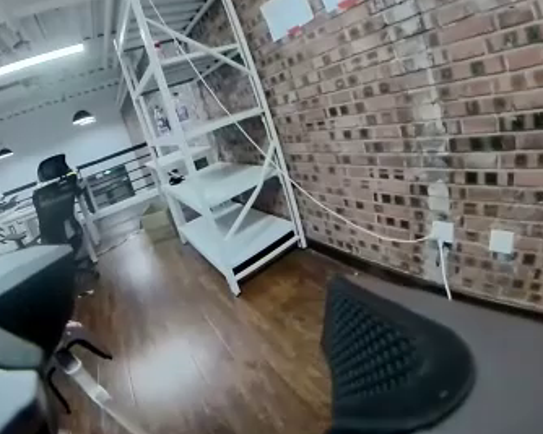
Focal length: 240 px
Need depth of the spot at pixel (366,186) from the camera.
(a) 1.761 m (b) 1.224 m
b
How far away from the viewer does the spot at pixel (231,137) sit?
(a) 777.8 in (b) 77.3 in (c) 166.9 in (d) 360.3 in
b
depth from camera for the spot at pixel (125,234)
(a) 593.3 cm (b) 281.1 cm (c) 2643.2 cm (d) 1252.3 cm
b
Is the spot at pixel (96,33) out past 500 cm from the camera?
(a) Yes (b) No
b
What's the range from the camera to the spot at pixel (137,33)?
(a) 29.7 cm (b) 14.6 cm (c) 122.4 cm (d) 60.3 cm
c
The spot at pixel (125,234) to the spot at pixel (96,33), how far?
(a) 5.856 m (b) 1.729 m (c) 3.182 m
c
